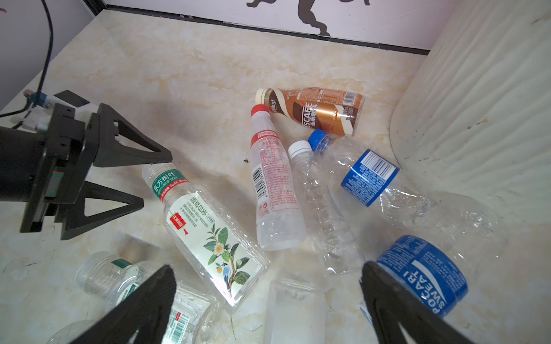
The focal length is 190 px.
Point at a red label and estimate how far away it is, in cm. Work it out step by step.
Position in the image: (267, 133)
Edges: (251, 140), (276, 133)
Apparent span = √((276 − 251)² + (140 − 133)²) = 26 px
Physical span ≈ 3.7 cm
Distance from the camera = focal length × physical span / apparent span = 190 × 3.7 / 26 = 27.0 cm
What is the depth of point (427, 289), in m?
0.170
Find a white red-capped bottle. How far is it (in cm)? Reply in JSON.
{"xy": [280, 220], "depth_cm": 20.6}
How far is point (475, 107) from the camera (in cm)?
16.4
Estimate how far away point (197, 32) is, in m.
0.449
